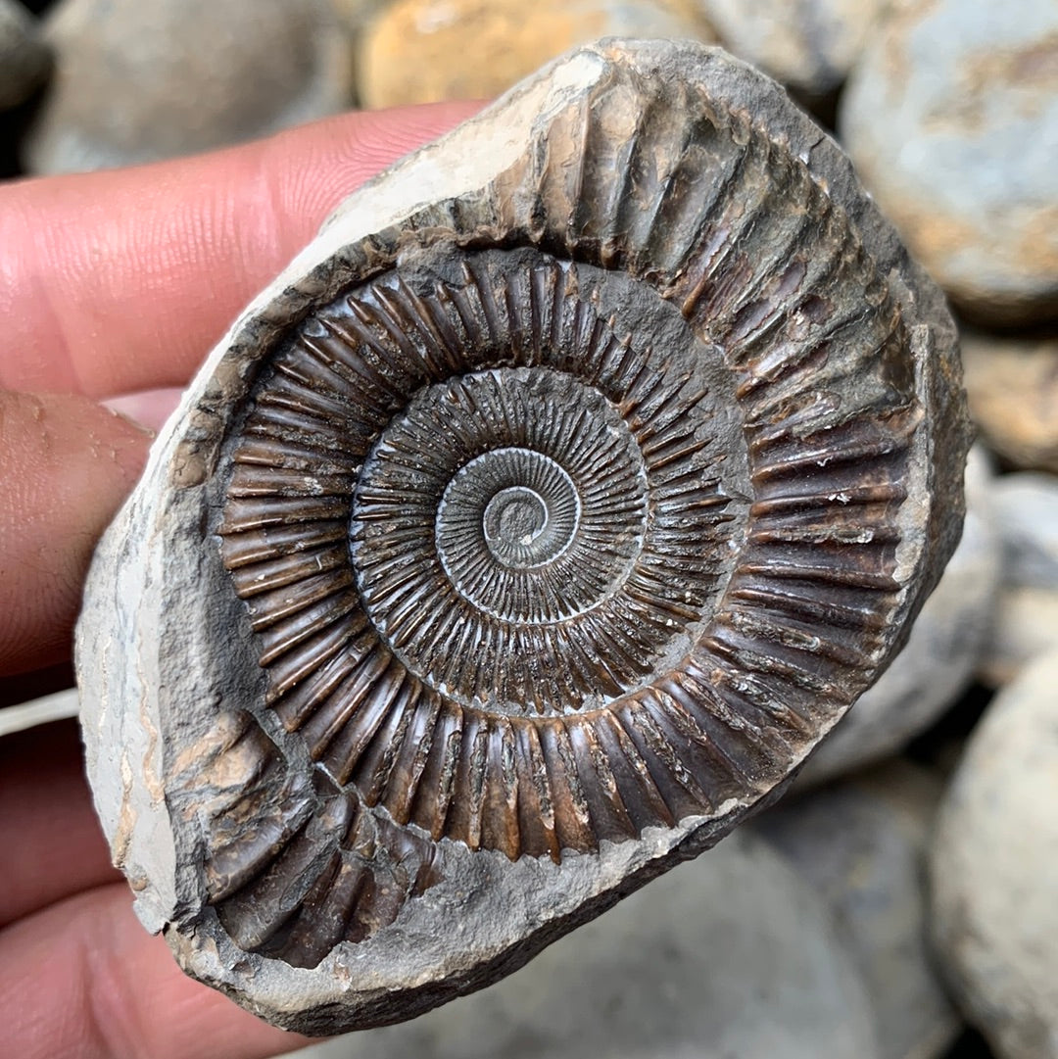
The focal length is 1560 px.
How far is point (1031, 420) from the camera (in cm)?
18.9
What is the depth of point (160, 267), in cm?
16.0
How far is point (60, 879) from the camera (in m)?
0.164
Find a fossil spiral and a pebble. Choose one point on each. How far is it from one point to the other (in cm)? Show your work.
Fossil spiral: pixel (525, 533), depth ~ 12.3 cm
Pebble: pixel (928, 648), depth ~ 18.1 cm
Gap in the image plane ~ 4.9 cm
Depth gap = 18.1 - 12.3 = 5.8 cm
Straight-line distance = sqrt(gap in the image plane**2 + depth gap**2) = sqrt(4.9**2 + 5.8**2) = 7.6 cm
